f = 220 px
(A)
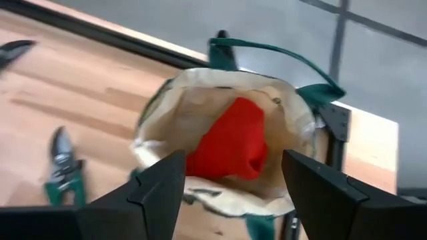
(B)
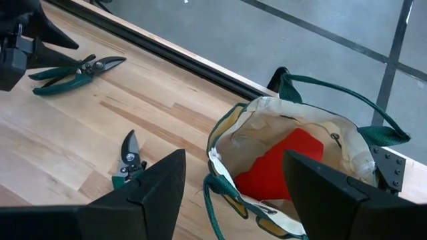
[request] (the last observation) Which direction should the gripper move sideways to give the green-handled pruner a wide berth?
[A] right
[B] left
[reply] A
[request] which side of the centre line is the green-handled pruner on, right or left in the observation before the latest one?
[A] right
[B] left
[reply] B
